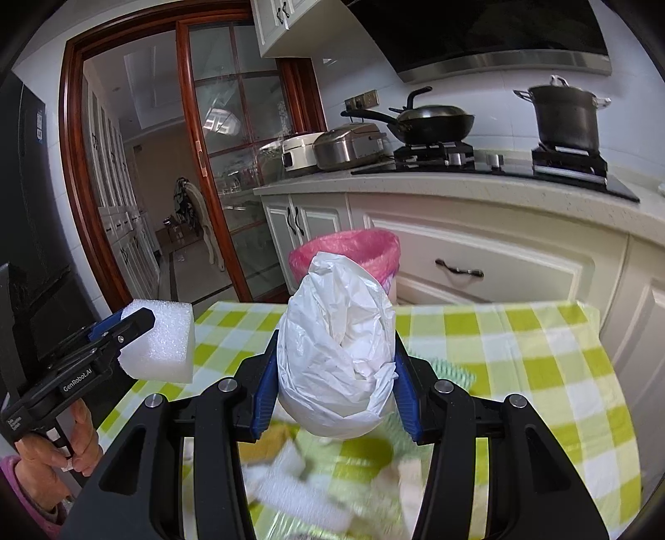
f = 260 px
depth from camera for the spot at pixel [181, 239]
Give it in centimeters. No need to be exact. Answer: about 475 centimeters
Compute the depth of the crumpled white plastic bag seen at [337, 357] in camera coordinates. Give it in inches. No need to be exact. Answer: about 4 inches
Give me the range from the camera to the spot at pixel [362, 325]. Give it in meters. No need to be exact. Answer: about 0.10 meters
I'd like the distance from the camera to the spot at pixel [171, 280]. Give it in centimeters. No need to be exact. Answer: about 276 centimeters
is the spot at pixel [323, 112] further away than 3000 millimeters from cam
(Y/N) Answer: N
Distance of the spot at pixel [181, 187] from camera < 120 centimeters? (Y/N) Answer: N
